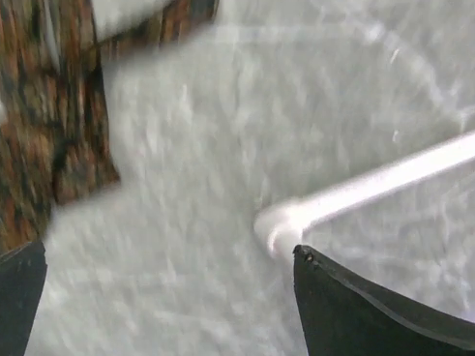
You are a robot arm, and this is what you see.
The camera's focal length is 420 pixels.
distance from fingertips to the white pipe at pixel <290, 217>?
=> The fingertips are 282 mm from the white pipe at pixel <290, 217>.
